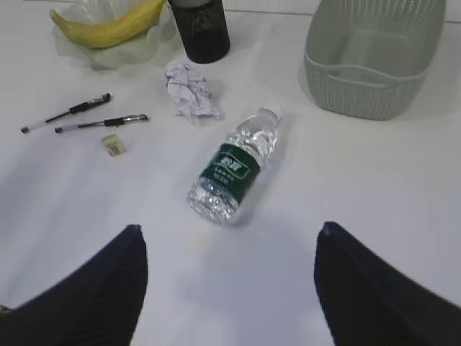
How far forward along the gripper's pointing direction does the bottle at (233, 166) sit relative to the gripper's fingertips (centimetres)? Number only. 27.4
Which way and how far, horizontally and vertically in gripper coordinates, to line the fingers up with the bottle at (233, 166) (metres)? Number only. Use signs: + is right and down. [0.011, 0.106]
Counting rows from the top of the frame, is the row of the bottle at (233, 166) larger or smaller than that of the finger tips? smaller
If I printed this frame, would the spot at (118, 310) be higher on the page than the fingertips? no
